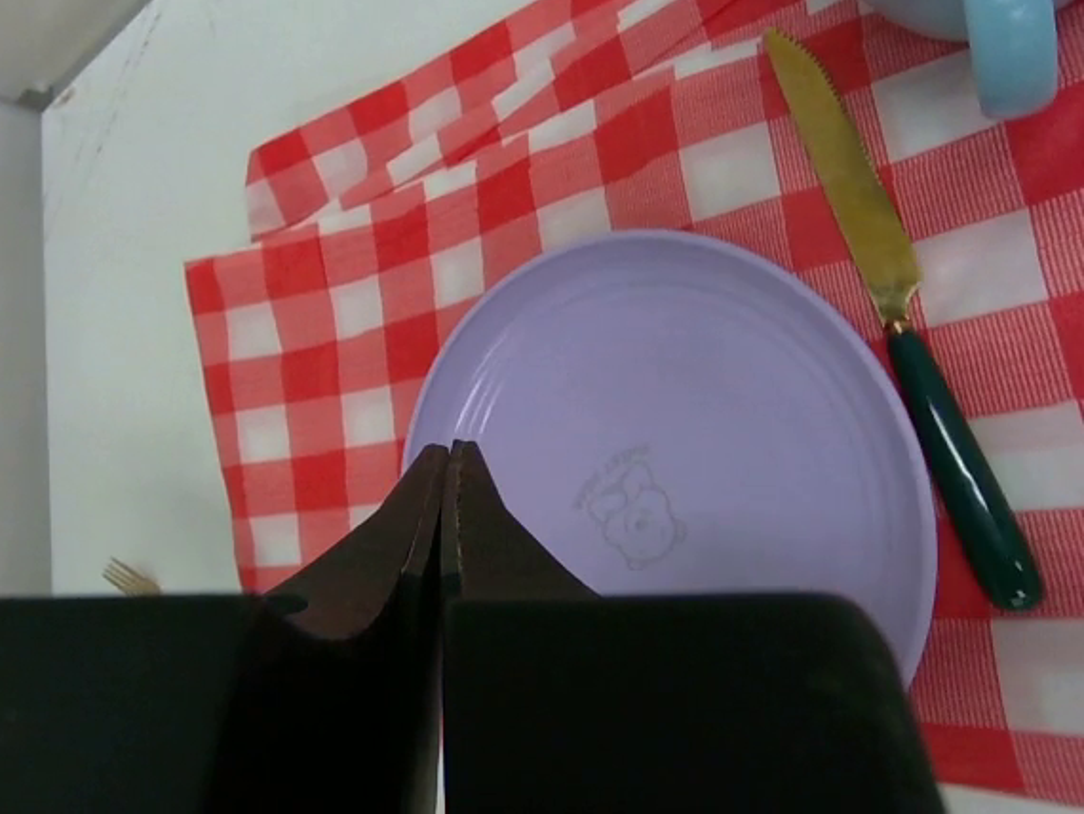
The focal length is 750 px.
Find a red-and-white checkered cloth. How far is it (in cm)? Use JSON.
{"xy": [620, 105], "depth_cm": 29.3}
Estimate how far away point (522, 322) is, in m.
0.312
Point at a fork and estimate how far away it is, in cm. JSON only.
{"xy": [126, 581], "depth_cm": 53.2}
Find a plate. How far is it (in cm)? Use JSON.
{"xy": [676, 413], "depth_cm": 26.8}
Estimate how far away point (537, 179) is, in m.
0.312
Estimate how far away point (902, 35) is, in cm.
23.4
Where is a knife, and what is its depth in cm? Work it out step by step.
Pixel: (883, 251)
Edges: (798, 44), (1020, 609)
Apparent span = √((1020 − 798)² + (609 − 44)²) = 607 px
True span ≈ 18.4 cm
Distance = focal length × true span / apparent span = 750 × 18.4 / 607 = 22.7 cm
